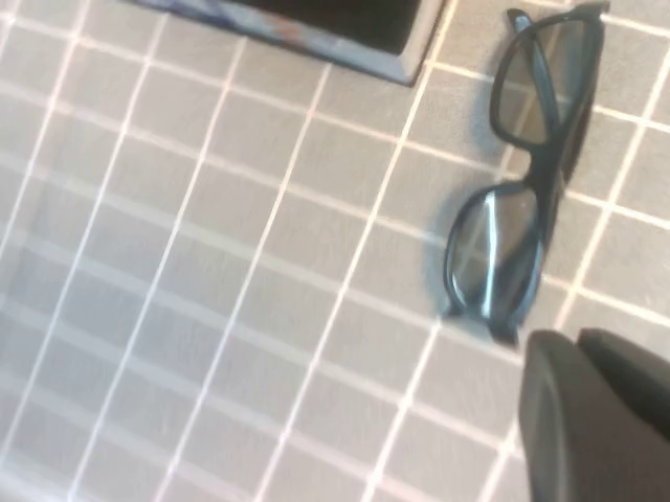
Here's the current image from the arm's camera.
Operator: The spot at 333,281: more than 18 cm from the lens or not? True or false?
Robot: true
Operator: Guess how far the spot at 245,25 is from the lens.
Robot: 31.0 cm
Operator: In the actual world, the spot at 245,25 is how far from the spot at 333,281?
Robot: 13.3 cm
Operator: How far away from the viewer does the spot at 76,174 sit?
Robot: 34.7 cm
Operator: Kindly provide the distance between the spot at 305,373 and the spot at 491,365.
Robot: 8.8 cm
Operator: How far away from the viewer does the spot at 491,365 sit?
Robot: 28.5 cm
